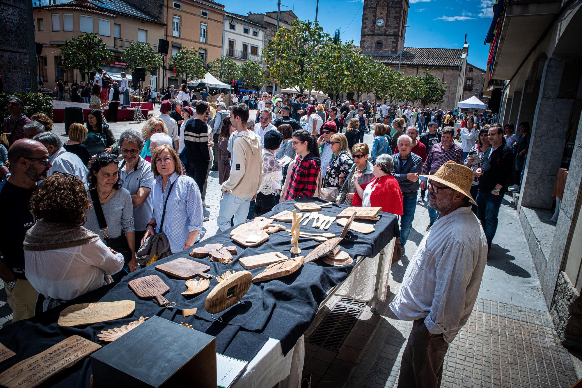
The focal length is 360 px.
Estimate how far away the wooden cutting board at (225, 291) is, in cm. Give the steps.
Edges: (206, 310), (251, 273)
True size ≈ 34.1 cm
Size in pixels = √((251 − 206)² + (310 − 273)²) = 58 px
Depth = focal length × true size ÷ size in pixels = 360 × 34.1 ÷ 58 = 211.7 cm
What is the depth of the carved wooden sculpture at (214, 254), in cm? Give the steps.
Edges: (194, 248), (235, 254)
True size ≈ 32.5 cm
Size in pixels = √((235 − 194)² + (254 − 248)²) = 41 px
Depth = focal length × true size ÷ size in pixels = 360 × 32.5 ÷ 41 = 285.4 cm
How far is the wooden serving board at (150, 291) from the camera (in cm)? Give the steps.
Edges: (129, 286), (168, 300)
True size ≈ 26.7 cm
Size in pixels = √((168 − 129)² + (300 − 286)²) = 41 px
Depth = focal length × true size ÷ size in pixels = 360 × 26.7 ÷ 41 = 234.4 cm
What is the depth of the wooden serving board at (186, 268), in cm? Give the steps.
Edges: (155, 266), (211, 276)
True size ≈ 40.3 cm
Size in pixels = √((211 − 155)² + (276 − 266)²) = 57 px
Depth = focal length × true size ÷ size in pixels = 360 × 40.3 ÷ 57 = 254.5 cm
